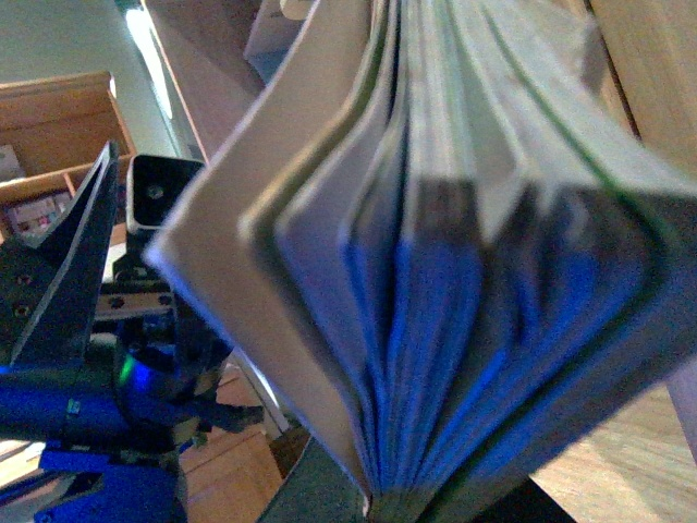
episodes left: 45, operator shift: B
<question>Any idea how far the spot seen at (457, 272) is from point (553, 295)?</question>
<answer>They're about 1.4 centimetres apart.</answer>
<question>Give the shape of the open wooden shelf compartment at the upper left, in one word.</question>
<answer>Rectangular</answer>
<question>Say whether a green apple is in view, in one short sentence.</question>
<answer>No, there is no green apple in view.</answer>
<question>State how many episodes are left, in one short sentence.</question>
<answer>There are 45 episodes left.</answer>
<question>From the camera, how far is point (553, 295)?</question>
<answer>I'd estimate 6.0 centimetres.</answer>
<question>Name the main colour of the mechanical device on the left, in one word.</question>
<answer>Black</answer>
